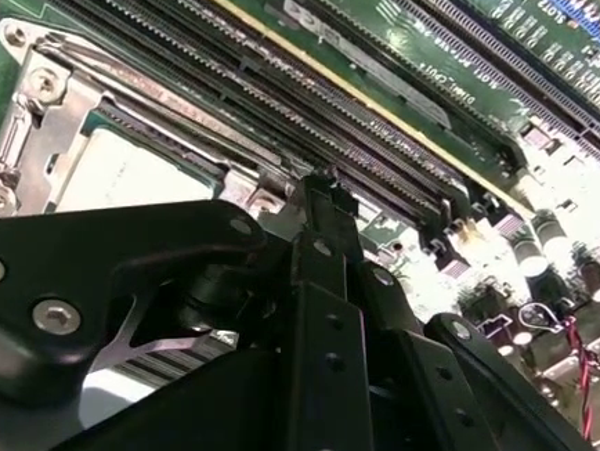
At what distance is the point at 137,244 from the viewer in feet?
0.303

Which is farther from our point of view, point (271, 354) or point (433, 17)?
point (433, 17)

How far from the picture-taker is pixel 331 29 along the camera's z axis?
0.126 meters

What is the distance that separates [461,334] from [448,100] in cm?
6.1

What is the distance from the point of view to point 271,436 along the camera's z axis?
2.83 inches

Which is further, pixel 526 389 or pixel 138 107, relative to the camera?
pixel 138 107

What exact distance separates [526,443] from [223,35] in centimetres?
11.2

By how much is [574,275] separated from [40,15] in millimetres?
176

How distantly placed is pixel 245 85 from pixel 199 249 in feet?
0.201

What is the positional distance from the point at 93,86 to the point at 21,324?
0.307 feet

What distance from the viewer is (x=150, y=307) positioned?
0.105 m

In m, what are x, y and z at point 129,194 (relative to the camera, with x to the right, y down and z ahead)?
(-0.051, -0.009, 0.161)

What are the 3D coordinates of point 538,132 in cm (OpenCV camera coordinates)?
(6.4, -2.5, 14.9)

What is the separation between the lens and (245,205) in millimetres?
163

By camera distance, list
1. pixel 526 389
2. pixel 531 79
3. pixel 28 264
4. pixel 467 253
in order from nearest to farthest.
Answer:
pixel 28 264
pixel 526 389
pixel 531 79
pixel 467 253

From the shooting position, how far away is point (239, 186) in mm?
159

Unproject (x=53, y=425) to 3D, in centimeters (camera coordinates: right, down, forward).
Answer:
(-3.2, 2.6, 6.9)

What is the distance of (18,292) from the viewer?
0.233 ft

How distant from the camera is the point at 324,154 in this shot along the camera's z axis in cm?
15.4

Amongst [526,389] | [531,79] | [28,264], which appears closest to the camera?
[28,264]

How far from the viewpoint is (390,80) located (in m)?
0.127

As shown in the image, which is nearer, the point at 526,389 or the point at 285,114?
the point at 526,389
